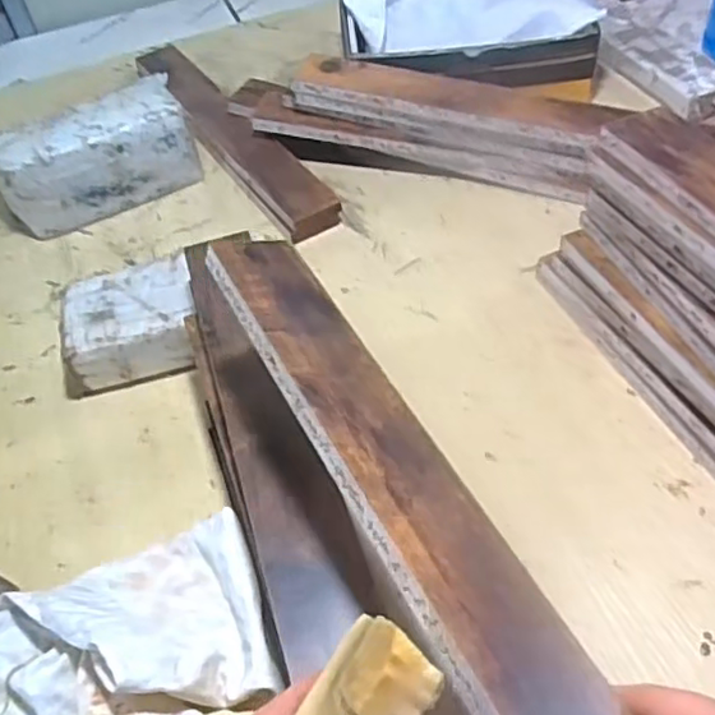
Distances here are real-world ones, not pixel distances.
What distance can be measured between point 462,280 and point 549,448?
215mm

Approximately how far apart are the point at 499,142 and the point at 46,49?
2.662 feet

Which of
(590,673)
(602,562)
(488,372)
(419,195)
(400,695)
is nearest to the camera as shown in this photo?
(400,695)

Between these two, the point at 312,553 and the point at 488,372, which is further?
the point at 488,372

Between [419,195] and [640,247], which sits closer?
[640,247]

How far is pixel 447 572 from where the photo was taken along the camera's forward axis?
1.183ft

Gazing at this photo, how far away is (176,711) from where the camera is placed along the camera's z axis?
19.82 inches

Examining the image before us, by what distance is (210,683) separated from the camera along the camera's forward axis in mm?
512

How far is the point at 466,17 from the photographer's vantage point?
3.163 ft

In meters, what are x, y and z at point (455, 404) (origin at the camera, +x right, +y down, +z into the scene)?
(0.085, 0.040, 0.665)

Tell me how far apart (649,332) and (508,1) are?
0.531 m

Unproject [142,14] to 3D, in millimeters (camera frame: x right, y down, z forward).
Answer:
(-356, -567, 1268)

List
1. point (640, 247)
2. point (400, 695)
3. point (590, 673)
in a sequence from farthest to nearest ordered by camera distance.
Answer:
point (640, 247) > point (590, 673) > point (400, 695)

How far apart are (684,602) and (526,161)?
19.03 inches

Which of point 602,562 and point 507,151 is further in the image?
point 507,151

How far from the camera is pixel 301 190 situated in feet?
2.772

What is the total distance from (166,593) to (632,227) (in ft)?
1.520

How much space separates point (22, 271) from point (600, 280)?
2.016 feet

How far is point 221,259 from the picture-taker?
1.609ft

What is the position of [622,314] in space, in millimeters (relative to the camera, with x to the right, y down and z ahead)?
(224, -36, 648)

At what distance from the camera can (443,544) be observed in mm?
372

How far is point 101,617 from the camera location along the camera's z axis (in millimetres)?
519

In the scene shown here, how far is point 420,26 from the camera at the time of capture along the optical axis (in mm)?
994
